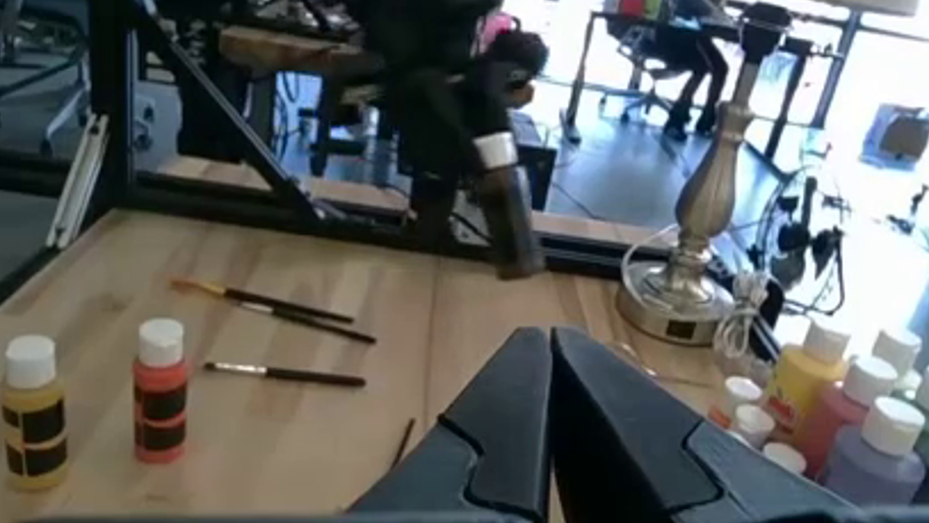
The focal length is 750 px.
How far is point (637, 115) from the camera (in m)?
4.594
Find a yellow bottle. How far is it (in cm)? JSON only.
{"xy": [811, 361], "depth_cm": 50.4}
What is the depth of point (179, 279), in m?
0.719
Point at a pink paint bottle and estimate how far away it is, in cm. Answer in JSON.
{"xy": [847, 400], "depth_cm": 46.3}
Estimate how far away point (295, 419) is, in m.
0.567
